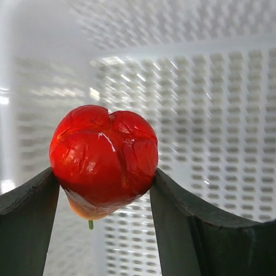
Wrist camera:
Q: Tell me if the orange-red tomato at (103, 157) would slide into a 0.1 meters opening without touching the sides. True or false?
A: true
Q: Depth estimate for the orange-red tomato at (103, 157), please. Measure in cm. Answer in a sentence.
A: In camera coordinates, the orange-red tomato at (103, 157) has a depth of 11.2 centimeters.
